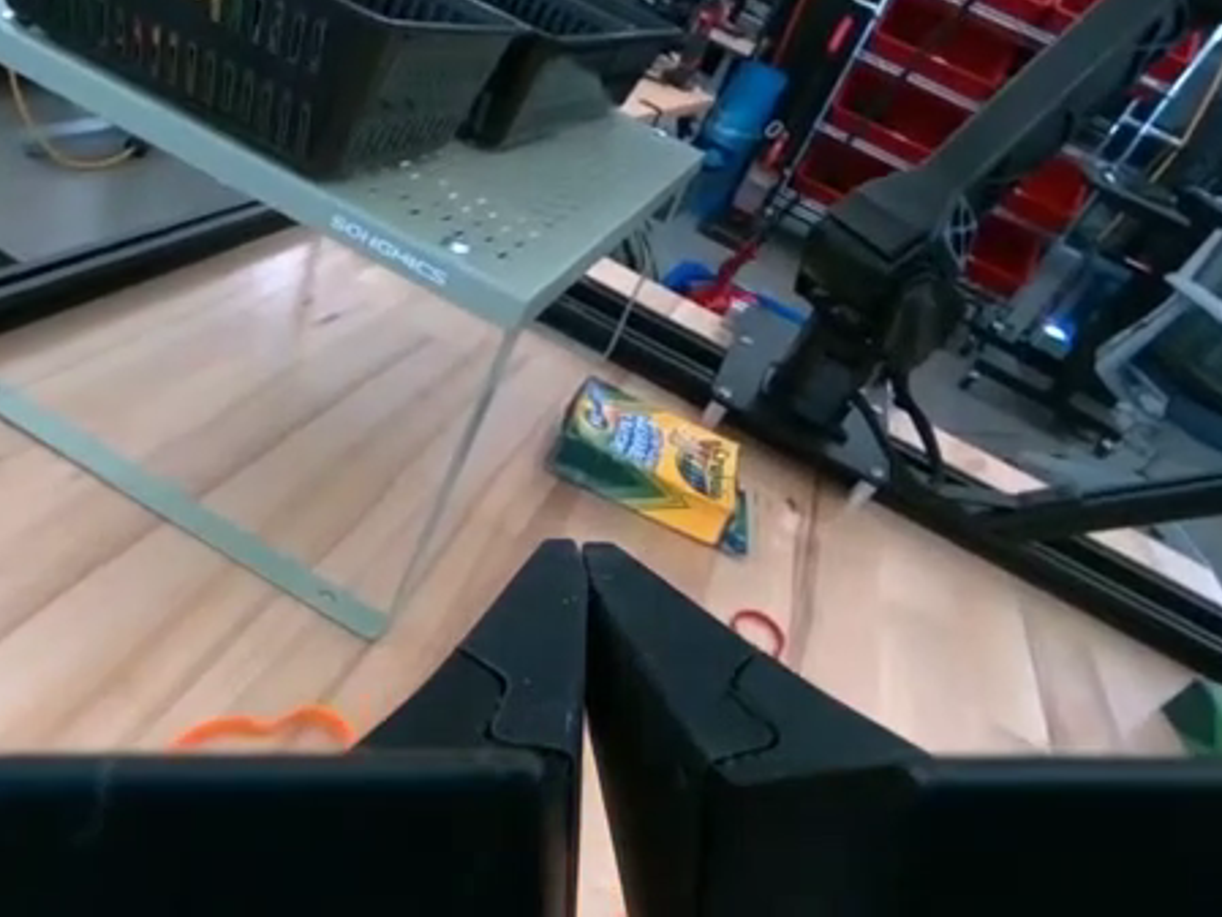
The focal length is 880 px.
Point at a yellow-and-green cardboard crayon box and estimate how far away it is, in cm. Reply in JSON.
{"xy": [638, 453], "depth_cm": 47.2}
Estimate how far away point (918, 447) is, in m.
0.617
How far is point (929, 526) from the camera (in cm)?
57.0
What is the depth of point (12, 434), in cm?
35.4
